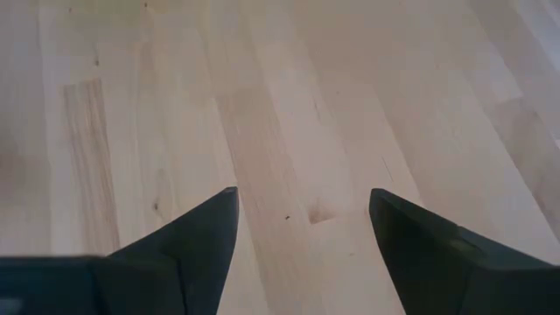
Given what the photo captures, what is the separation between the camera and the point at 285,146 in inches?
9.22

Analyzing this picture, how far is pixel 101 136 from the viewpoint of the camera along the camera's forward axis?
22.8 centimetres

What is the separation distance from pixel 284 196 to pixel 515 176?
19.7 cm

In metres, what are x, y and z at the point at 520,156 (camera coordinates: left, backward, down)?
(-0.209, -0.244, -0.001)

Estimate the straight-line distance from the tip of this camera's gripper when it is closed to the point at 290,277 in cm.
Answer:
11.5

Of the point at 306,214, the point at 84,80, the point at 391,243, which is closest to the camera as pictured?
the point at 391,243

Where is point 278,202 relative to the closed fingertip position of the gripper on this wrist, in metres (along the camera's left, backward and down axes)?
(0.011, -0.110, 0.016)

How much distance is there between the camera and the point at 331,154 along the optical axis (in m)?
0.23

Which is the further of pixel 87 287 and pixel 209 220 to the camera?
pixel 209 220

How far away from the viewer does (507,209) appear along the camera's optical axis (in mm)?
228

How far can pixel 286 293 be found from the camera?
199 mm

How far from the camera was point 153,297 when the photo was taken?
48 millimetres

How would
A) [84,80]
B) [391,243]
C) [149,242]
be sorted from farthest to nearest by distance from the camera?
[84,80] → [391,243] → [149,242]

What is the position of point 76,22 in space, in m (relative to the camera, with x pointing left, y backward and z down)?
(0.187, -0.261, -0.125)

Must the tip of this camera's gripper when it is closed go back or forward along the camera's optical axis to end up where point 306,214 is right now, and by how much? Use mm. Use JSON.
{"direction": "forward", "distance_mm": 109}

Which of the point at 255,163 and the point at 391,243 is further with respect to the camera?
the point at 255,163

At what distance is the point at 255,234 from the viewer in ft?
0.69

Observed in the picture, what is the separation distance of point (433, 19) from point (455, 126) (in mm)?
117

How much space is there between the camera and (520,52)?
0.28m

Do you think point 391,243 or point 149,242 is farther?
point 391,243

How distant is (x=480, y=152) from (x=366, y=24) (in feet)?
0.52

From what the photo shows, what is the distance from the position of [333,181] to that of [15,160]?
0.816ft

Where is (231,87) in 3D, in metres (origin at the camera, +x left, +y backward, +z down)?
(0.041, -0.248, -0.061)

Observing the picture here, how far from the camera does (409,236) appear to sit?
0.08 metres

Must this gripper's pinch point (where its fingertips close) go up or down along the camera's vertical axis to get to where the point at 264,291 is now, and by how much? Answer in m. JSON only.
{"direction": "down", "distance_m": 0.075}

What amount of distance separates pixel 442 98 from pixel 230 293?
0.24m

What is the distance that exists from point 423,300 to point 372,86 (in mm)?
214
